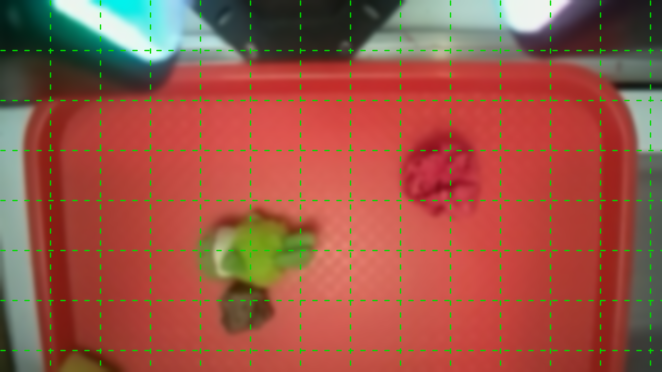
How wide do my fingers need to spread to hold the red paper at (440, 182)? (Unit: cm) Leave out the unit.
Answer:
4.7
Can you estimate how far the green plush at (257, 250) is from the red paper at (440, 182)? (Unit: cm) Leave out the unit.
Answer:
11.9
